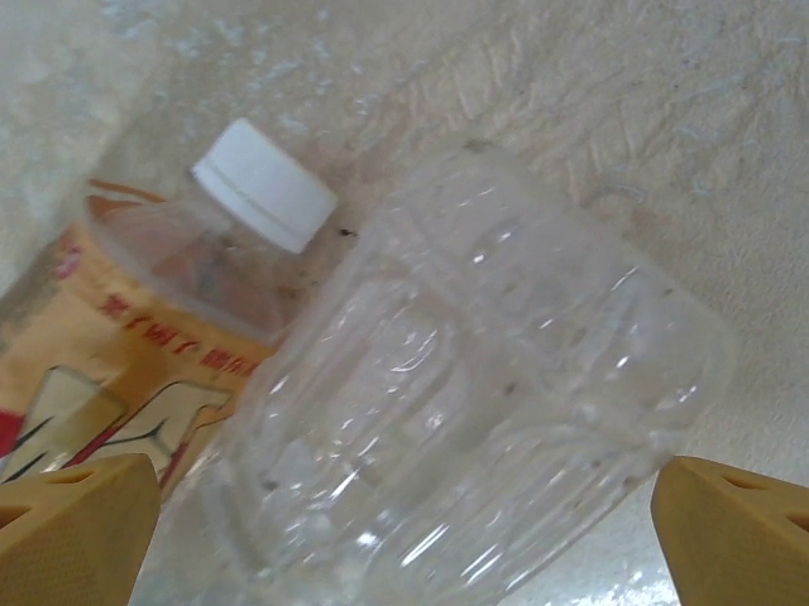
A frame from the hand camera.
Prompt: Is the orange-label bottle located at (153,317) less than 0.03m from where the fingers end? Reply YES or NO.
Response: NO

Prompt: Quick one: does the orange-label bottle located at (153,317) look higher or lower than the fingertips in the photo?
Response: higher

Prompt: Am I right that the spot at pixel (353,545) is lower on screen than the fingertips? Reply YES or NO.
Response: YES

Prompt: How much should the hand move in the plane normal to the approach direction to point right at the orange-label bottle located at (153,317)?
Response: left: 0.048m / up: 0.027m

